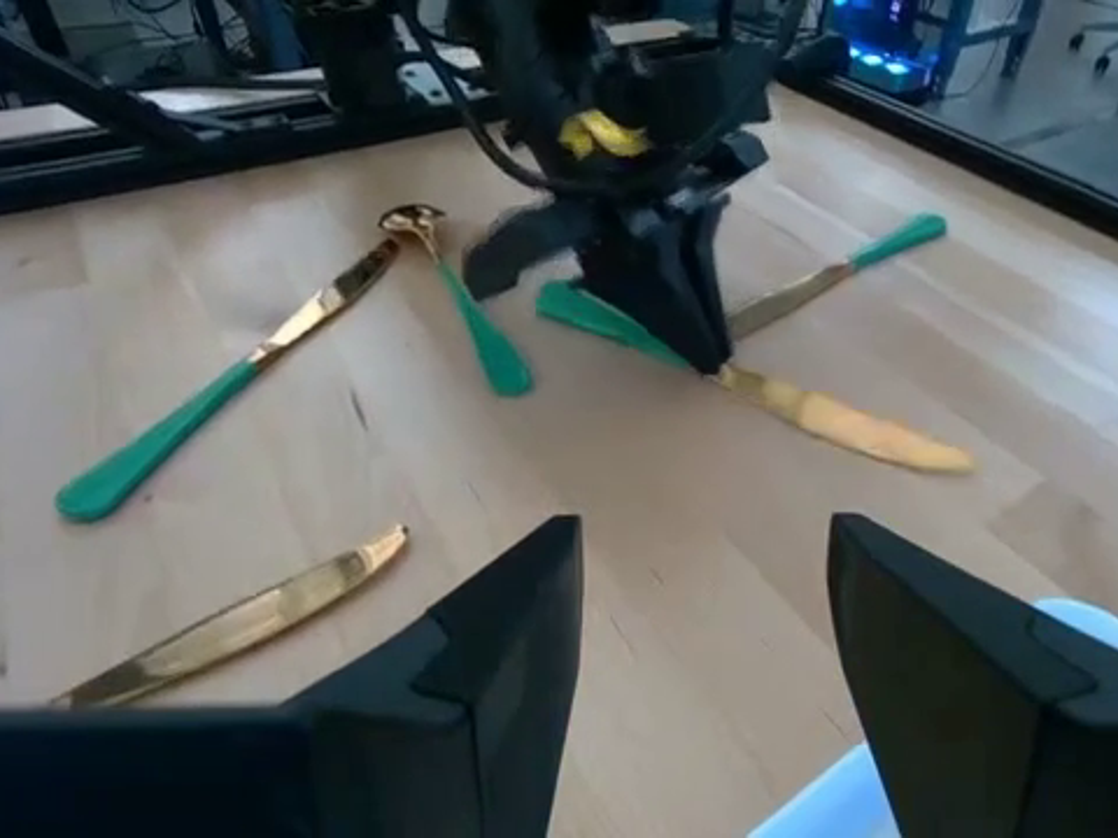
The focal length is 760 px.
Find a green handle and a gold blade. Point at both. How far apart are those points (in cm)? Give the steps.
Green handle: pixel (101, 487), depth: about 30.1 cm
Gold blade: pixel (804, 408), depth: about 36.0 cm
Difference in the image plane: about 29.5 cm
Depth difference = 36.0 - 30.1 = 5.9 cm
Total distance = sqrt(difference in the image plane^2 + depth difference^2) = sqrt(29.5^2 + 5.9^2) = 30.1 cm
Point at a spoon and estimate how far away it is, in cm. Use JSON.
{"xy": [411, 219], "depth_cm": 45.6}
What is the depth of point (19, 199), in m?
0.464
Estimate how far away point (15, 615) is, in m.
0.261
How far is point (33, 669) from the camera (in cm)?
24.6
